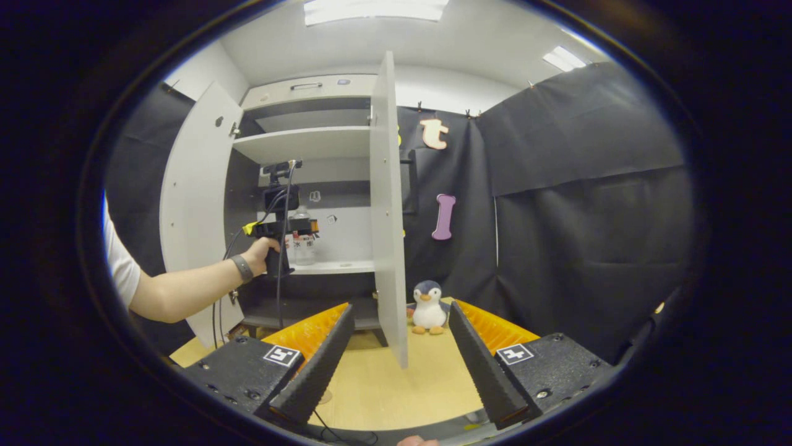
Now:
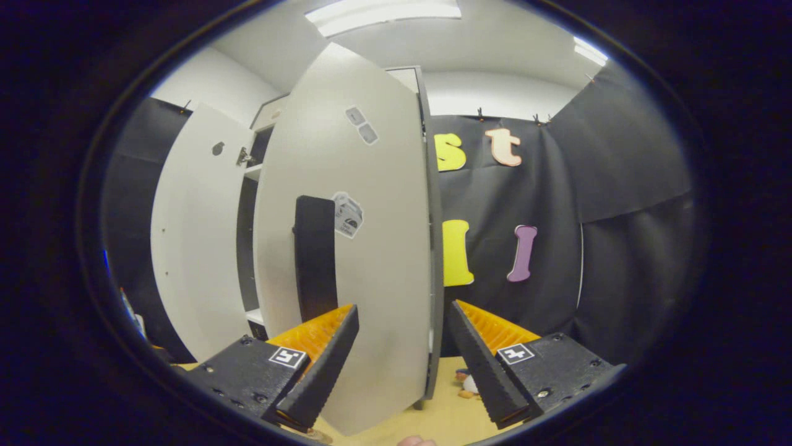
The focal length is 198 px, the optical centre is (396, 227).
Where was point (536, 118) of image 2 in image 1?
[467, 112]
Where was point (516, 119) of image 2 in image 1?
[449, 112]
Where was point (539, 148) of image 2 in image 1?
[464, 137]
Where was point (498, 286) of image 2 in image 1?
[425, 242]
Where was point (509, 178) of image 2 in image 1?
[434, 158]
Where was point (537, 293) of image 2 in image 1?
[460, 251]
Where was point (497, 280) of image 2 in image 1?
[424, 237]
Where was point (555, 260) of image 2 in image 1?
[473, 224]
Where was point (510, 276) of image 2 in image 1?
[434, 235]
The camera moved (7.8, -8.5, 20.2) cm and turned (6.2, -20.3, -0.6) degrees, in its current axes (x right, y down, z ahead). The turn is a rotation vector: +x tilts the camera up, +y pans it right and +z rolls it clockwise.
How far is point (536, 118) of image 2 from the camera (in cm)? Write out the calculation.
Same point in image 1: (467, 112)
Lens distortion: too large to triangulate
Estimated depth ≈ 80.2 cm
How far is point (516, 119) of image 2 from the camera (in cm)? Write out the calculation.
Same point in image 1: (449, 112)
Lens distortion: too large to triangulate
Estimated depth ≈ 84.0 cm
